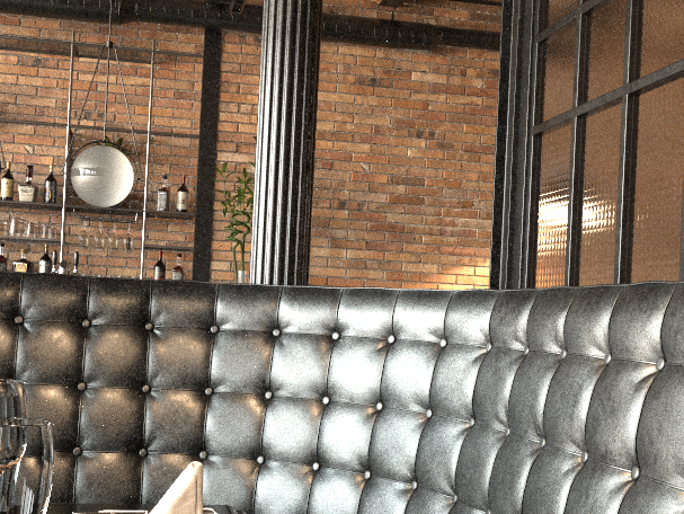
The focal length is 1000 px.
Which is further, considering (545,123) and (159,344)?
(545,123)

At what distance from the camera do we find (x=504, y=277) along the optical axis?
3.48 meters

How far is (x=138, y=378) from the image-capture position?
2722mm

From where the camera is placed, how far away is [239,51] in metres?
7.37

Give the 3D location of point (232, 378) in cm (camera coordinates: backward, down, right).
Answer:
(-272, 33, -30)

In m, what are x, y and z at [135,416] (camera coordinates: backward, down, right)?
(-2.69, 0.43, -0.56)

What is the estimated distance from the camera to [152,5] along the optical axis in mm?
6993

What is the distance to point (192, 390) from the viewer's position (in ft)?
8.94

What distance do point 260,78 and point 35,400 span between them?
135cm

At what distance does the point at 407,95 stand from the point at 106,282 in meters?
5.13

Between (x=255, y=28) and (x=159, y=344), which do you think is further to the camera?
(x=255, y=28)

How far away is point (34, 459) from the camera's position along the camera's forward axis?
1272 mm

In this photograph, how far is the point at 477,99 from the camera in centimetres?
773

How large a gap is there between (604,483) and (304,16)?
7.16 feet

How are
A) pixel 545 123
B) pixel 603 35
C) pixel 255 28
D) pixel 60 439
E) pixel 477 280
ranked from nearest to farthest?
pixel 60 439
pixel 603 35
pixel 545 123
pixel 255 28
pixel 477 280

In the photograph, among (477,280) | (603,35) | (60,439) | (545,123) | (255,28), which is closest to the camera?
(60,439)

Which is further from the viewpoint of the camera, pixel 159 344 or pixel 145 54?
pixel 145 54

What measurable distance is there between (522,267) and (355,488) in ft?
3.69

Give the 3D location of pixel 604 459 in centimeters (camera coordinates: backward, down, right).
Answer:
(-162, 33, 43)

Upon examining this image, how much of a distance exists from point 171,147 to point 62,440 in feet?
17.1

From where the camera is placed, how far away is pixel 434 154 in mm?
7632

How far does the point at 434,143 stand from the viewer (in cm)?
764

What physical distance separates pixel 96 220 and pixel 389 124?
2289mm
